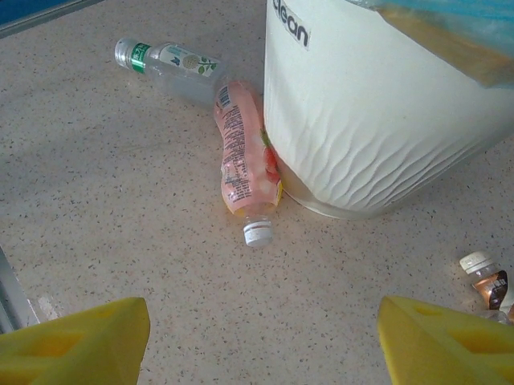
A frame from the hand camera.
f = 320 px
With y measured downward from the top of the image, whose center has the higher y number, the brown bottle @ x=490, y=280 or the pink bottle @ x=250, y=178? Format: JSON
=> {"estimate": "the brown bottle"}
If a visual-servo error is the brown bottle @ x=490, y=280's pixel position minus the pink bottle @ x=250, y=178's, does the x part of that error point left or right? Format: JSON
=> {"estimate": "right"}
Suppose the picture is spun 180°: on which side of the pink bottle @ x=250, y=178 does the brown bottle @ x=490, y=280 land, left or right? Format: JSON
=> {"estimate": "left"}
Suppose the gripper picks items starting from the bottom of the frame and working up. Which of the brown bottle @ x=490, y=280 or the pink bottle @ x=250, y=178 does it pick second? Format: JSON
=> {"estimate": "the pink bottle"}
